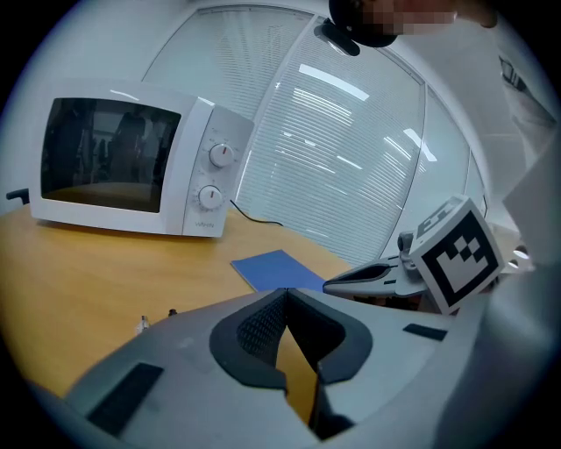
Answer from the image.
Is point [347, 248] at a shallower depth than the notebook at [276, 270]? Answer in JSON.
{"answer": false}
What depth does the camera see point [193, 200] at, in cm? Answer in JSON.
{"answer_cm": 20.4}
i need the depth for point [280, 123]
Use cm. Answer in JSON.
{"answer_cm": 59.8}
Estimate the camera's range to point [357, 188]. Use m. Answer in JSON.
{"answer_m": 0.701}
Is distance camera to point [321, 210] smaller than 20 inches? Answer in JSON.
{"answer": false}
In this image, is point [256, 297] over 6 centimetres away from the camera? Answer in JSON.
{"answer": true}
